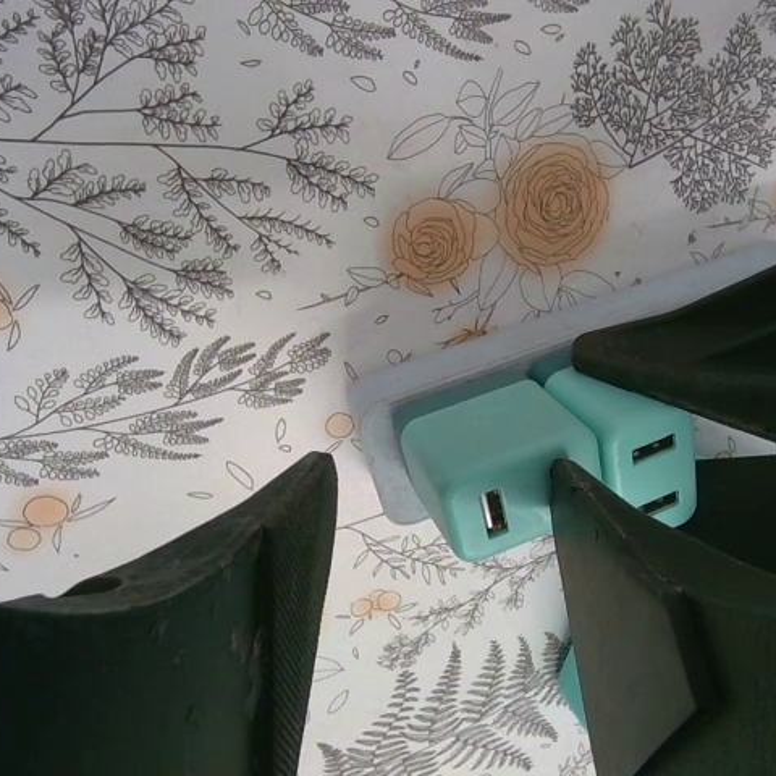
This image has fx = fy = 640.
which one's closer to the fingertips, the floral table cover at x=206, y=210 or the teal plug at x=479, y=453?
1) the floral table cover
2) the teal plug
2

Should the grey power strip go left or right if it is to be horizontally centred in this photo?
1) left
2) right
1

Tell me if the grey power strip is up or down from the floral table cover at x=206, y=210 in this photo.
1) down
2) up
1

